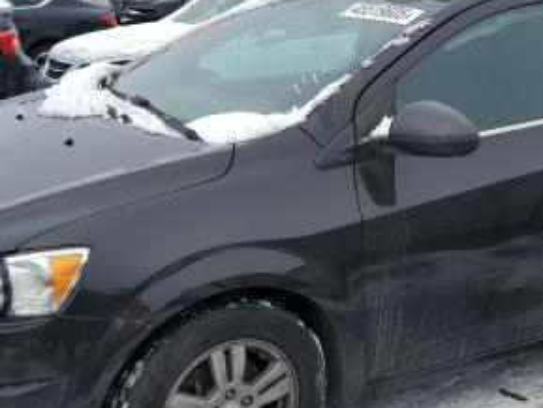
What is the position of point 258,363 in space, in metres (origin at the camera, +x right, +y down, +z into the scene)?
(-0.04, 0.47, 2.82)

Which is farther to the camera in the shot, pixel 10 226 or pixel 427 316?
pixel 427 316

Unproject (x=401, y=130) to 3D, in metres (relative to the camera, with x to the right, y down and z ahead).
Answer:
(0.39, -0.22, 2.90)

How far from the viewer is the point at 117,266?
8.50 feet

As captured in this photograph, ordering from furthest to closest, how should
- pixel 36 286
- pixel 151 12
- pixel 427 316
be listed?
pixel 151 12 > pixel 427 316 > pixel 36 286

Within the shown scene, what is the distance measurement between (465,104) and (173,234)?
1.15m

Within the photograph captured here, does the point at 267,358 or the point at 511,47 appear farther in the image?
the point at 511,47

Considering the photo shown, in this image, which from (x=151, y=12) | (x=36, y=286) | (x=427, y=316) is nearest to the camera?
(x=36, y=286)

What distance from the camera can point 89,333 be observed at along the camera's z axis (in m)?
2.56

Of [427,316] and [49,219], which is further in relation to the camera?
[427,316]

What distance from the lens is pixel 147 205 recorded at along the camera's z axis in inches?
105

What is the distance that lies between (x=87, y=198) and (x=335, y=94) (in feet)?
2.79

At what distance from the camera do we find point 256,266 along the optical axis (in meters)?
2.71

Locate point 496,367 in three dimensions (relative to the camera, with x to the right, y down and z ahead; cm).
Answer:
(92, 66, 385)

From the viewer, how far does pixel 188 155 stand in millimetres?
2861

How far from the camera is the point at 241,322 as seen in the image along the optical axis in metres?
2.71

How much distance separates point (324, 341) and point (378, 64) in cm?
90

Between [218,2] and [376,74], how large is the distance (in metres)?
7.18

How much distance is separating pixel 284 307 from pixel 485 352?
862 mm

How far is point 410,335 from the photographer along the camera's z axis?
3.09m

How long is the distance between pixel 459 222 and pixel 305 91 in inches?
26.1

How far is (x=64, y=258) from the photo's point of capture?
8.43 ft

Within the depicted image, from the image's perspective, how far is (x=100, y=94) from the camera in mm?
3671
